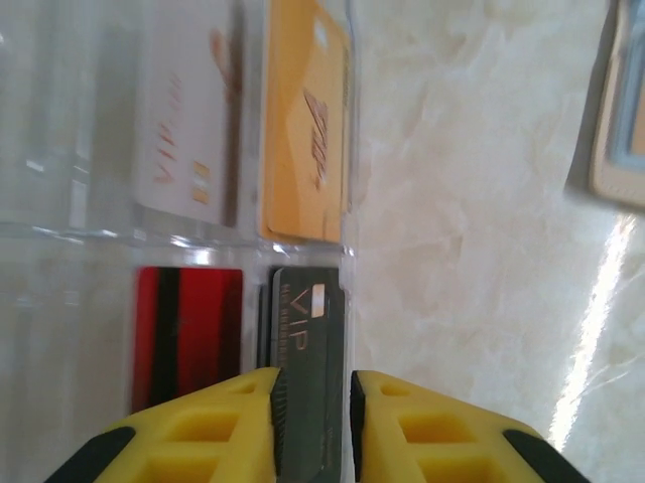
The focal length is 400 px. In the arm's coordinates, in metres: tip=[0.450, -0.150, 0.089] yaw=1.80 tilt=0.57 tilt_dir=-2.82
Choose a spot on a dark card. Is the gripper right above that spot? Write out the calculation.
Dark card: at (308, 312)
Where the gripper would land: (326, 358)
Gap right in the image: about -0.006 m
Gap up in the image: about 0.016 m
Image right, in the arm's axes = (cos(yaw), sin(yaw)) = (cos(1.80), sin(1.80)) = (-0.227, 0.974)
Image up, in the arm's axes = (-sin(yaw), cos(yaw)) = (-0.974, -0.227)
Move = gap right * image right + gap up * image up = -0.006 * (-0.227, 0.974) + 0.016 * (-0.974, -0.227) = (-0.014, -0.009) m
Goal = tip + move = (0.450, -0.150) + (-0.014, -0.009) = (0.436, -0.159) m
Distance to move = sqrt((-0.014)^2 + (-0.009)^2) = 0.017 m
Lined up (within 0.02 m)? 0.017 < 0.02, so yes
